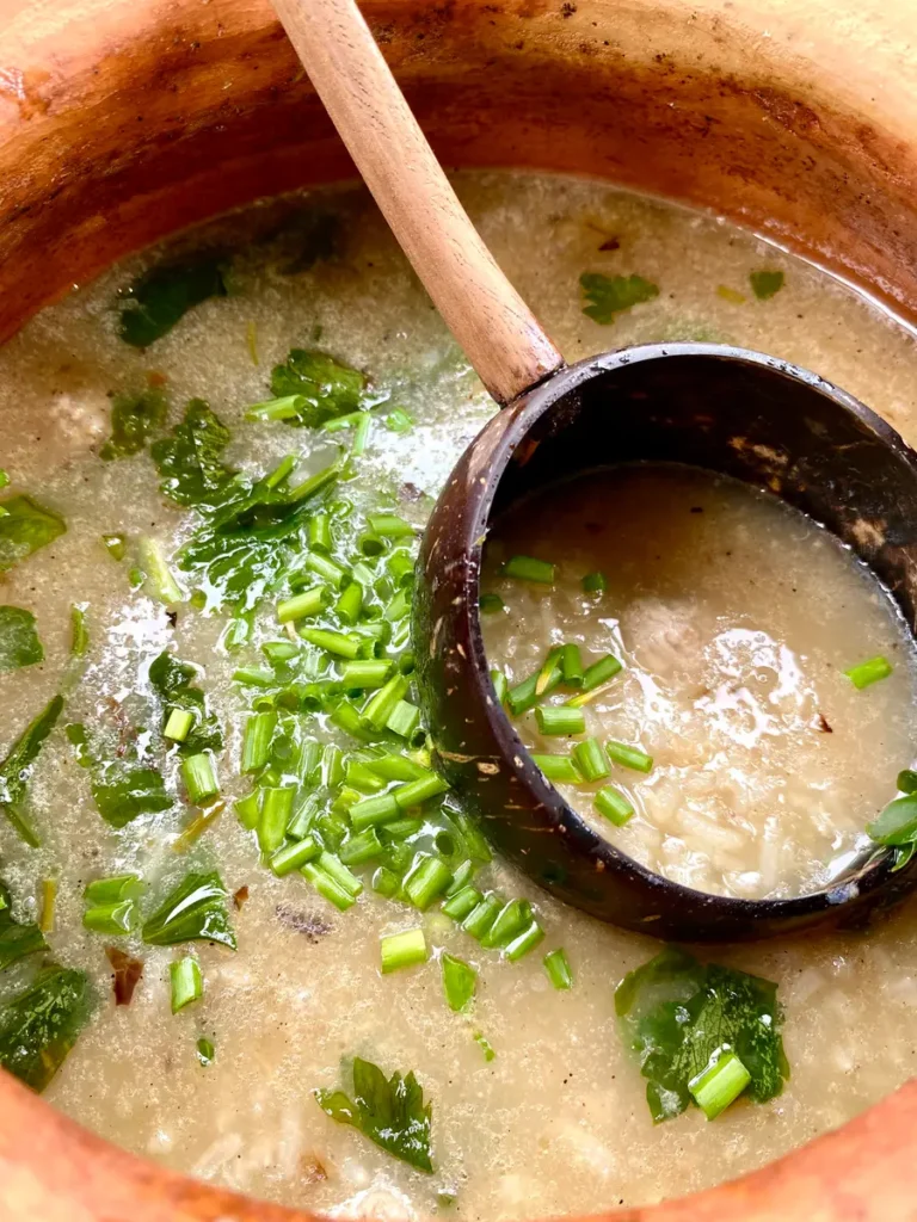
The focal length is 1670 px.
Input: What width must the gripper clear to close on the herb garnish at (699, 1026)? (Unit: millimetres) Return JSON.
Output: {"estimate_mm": 35}
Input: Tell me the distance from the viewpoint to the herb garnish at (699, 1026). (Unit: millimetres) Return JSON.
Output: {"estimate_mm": 330}
